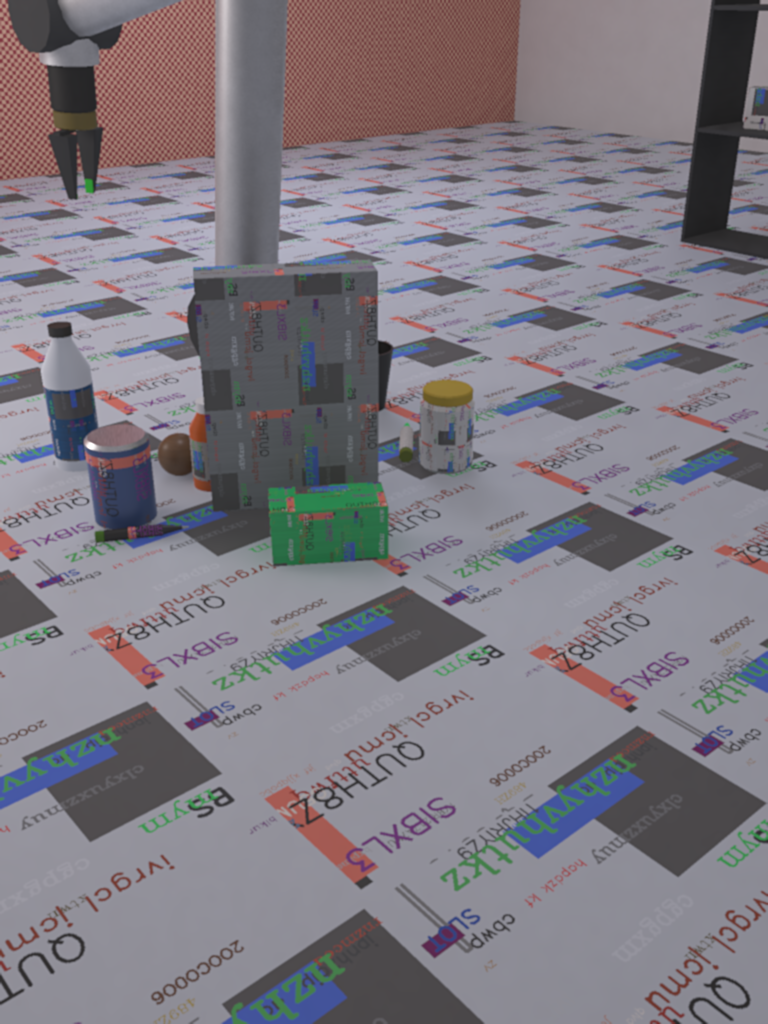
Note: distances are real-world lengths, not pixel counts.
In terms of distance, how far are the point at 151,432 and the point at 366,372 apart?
42.0 cm

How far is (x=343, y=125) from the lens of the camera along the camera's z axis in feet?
13.617

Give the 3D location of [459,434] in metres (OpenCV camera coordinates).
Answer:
(0.098, -0.100, 1.347)

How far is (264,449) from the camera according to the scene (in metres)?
1.252

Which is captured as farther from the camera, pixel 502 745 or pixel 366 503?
pixel 366 503

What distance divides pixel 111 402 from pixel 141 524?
0.437 metres

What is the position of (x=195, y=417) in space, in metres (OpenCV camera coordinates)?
(-0.236, -0.118, 1.301)

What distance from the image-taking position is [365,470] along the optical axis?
128.8 cm

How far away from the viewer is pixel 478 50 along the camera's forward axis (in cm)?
446.8

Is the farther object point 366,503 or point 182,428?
point 182,428

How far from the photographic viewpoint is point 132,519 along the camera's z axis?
1.226 meters

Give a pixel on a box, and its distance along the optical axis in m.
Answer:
[328, 523], 1.144 m

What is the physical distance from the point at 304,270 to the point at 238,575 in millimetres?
352

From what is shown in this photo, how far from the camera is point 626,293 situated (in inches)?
85.01

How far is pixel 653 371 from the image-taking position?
1.733 meters

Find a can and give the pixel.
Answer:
[121, 476]

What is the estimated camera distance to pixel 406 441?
1.426 metres

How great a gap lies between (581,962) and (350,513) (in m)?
0.564

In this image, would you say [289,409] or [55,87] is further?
[55,87]
